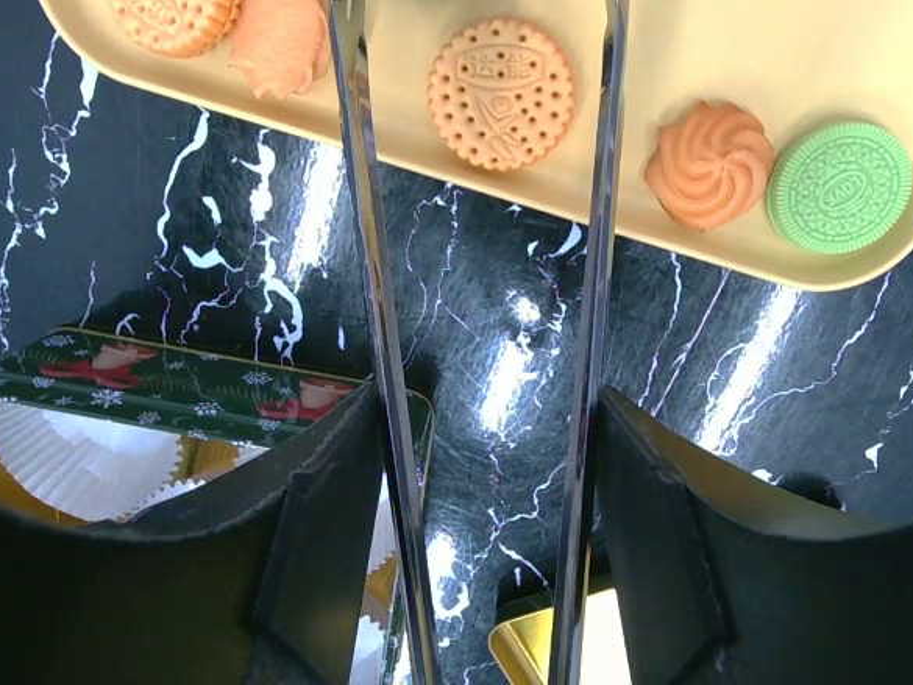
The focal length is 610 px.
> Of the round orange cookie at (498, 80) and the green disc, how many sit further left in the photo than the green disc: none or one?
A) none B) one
B
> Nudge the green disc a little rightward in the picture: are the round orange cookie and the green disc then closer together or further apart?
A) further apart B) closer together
A
